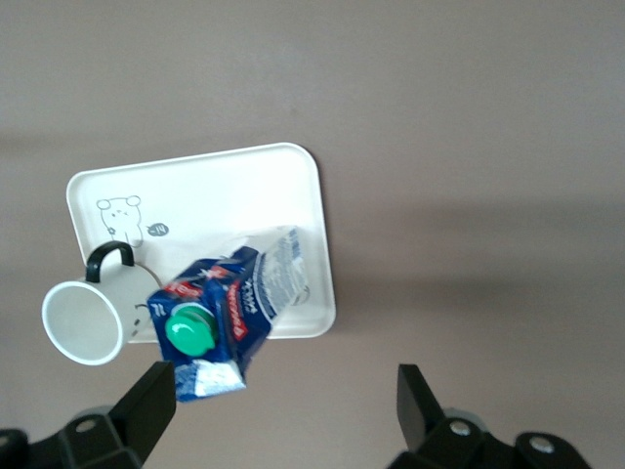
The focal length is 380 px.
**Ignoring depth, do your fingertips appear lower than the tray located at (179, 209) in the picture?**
Yes.

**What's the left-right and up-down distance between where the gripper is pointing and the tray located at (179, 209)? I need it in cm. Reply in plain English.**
14.4 cm left and 5.8 cm up to line up with the tray.

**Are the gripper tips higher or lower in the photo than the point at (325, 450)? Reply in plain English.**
In the photo, the gripper tips appear higher than the point at (325, 450).

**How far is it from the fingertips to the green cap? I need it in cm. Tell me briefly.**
10.2 cm.

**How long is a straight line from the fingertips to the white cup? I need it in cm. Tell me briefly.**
38.7 cm.

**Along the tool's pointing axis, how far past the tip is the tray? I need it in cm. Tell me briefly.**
About 28.4 cm, forward only.

